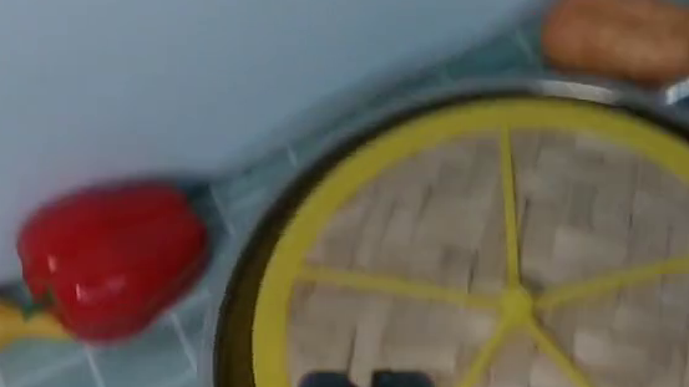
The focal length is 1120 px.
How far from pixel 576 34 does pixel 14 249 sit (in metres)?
0.308

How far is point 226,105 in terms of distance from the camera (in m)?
0.558

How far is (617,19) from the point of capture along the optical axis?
556 millimetres

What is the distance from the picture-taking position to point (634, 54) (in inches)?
21.69

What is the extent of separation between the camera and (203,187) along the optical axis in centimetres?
60.1

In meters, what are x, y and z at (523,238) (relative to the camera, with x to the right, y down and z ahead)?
(0.071, 0.018, 0.445)

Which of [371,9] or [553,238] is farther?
[371,9]

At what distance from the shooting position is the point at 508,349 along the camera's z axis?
431 mm

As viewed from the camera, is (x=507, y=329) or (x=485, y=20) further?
(x=485, y=20)

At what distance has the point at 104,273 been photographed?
525 millimetres

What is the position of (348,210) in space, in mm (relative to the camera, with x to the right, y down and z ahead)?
(2, 7, 479)

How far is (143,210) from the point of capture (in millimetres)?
534

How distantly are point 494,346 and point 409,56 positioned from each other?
21.3cm

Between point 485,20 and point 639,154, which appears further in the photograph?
point 485,20

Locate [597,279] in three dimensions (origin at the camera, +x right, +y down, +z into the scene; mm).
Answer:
(97, 33, 433)

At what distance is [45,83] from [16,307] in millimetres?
141

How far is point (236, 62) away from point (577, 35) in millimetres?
176

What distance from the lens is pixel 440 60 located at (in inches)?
24.09

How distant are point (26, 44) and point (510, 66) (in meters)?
0.265

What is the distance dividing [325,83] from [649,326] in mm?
226

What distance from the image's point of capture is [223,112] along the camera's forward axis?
56.1cm
